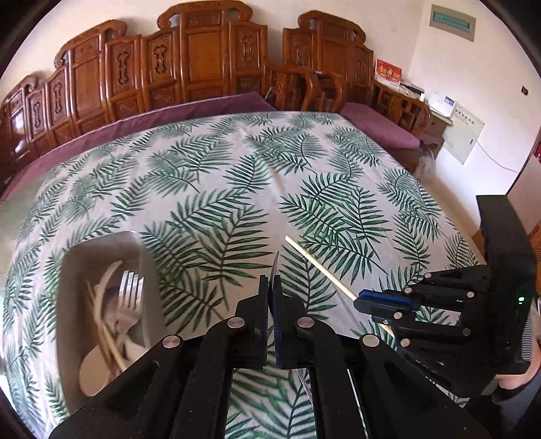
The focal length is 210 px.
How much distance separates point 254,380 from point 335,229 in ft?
0.718

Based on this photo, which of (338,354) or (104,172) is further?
(104,172)

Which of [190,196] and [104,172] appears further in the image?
[104,172]

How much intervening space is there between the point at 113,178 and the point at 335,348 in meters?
0.449

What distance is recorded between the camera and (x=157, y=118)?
0.762m

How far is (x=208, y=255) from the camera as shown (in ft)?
0.793

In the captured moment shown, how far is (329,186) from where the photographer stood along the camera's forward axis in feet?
1.128

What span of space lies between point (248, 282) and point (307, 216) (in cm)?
13.0

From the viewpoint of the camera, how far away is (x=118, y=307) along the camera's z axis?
0.171 m

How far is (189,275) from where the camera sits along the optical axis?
0.731ft

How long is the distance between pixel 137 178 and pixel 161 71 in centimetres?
92.7

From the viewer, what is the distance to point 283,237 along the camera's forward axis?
26.8 centimetres

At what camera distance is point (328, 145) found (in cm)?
44.5

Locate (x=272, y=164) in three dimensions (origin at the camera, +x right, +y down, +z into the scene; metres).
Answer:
(0.003, -0.120, 0.368)

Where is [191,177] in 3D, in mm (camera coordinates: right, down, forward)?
(-134, -89, 329)

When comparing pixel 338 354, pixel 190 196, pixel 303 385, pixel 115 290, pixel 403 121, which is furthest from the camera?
pixel 403 121

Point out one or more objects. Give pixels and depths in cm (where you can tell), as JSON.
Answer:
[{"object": "palm-leaf cloth", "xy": [237, 176], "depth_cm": 33.8}, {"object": "chopstick", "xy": [318, 267]}, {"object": "grey utensil tray", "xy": [142, 257], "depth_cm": 17.1}, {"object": "fork", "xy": [130, 294], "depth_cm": 17.3}]

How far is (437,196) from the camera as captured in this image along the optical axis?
126.7 cm
